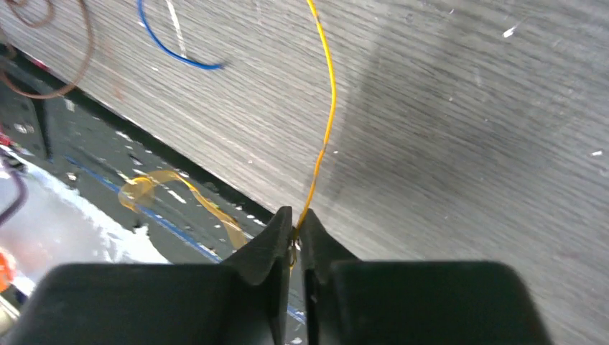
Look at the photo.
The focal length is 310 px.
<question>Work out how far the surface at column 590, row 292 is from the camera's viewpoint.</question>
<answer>About 12.2 centimetres.</answer>
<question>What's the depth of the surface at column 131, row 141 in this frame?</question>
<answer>About 21.9 centimetres.</answer>
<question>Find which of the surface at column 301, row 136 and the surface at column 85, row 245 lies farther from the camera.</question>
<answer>The surface at column 85, row 245.</answer>
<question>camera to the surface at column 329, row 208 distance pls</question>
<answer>About 16.4 centimetres.</answer>
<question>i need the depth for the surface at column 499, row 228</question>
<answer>About 12.7 centimetres.</answer>
